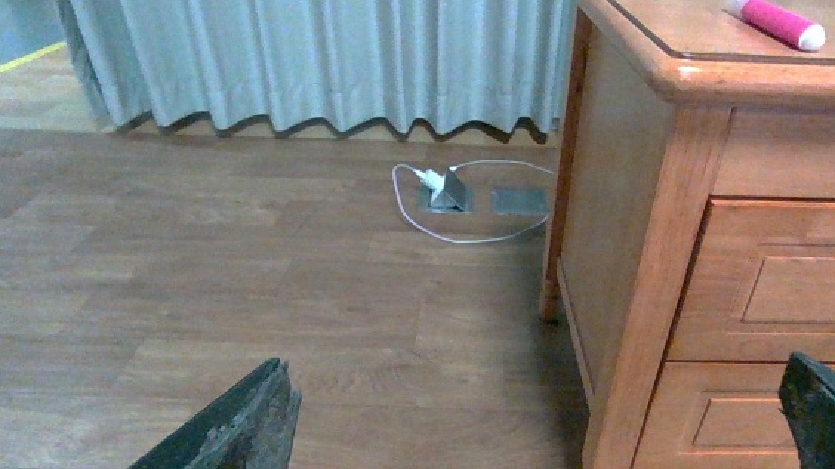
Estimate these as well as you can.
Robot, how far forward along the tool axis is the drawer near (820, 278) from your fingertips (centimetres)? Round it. 30 cm
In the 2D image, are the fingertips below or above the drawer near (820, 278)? Below
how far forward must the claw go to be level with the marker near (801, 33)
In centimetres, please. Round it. 30 cm
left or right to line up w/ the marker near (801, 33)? Right
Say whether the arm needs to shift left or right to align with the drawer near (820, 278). Right
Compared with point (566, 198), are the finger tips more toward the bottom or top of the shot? Bottom
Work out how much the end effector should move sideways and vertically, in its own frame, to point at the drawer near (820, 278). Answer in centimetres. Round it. Right: 25 cm, then down: 16 cm
